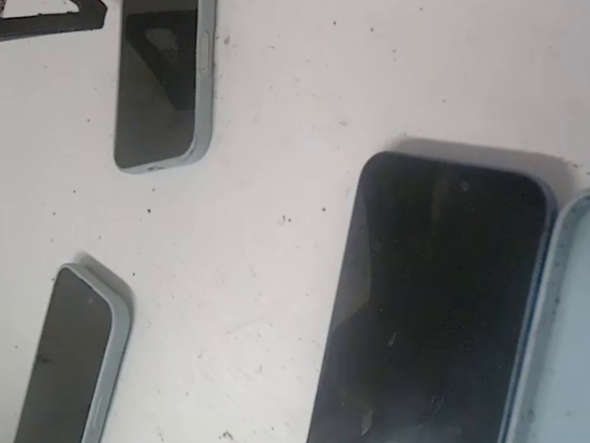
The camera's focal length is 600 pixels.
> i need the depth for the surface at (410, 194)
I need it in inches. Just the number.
8.6
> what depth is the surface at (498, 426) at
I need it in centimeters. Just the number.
19.2
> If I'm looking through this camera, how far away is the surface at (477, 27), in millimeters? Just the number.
218
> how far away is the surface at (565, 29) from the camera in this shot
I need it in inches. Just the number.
7.8
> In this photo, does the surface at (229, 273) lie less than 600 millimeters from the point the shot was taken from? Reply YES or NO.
YES
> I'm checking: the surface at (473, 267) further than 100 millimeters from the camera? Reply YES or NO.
YES
